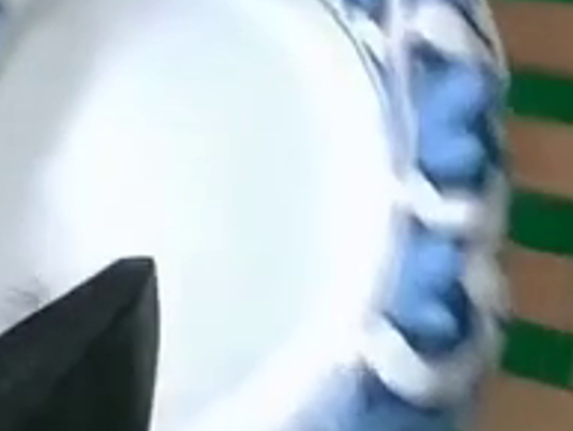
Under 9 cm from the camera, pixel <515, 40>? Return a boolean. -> false
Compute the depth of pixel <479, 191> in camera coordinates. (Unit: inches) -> 6.2 in
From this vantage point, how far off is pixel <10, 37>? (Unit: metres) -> 0.246 m
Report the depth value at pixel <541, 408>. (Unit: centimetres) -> 19.7 cm
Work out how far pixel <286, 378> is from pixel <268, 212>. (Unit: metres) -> 0.038 m
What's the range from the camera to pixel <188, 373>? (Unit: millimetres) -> 216 mm
